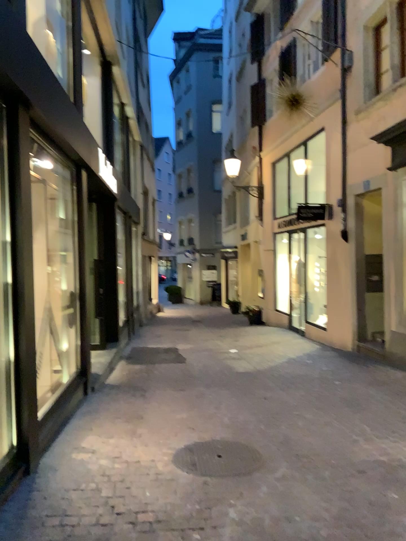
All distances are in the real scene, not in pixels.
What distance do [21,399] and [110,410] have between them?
61.1 inches

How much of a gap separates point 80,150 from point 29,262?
1.41m

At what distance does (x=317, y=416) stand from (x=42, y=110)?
11.6 feet

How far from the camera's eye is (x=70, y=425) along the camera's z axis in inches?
157

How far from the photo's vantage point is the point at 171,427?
13.3 feet

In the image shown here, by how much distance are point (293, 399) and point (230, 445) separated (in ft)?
4.70

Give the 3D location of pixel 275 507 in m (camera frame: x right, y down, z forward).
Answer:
(0.42, 1.41, 2.61)

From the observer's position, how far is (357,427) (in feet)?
13.0

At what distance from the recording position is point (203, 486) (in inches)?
113

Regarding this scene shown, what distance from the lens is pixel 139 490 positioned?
9.27 ft

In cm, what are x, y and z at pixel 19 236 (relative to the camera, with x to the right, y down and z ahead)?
(-122, -19, 299)

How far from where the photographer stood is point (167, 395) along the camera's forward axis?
4.91m

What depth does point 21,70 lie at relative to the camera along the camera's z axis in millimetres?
2689

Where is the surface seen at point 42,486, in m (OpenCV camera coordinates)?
(-1.01, 1.41, 2.85)

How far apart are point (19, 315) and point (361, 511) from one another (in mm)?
2413

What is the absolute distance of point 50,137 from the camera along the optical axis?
12.4 ft

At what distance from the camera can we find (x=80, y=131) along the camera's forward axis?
13.0 ft
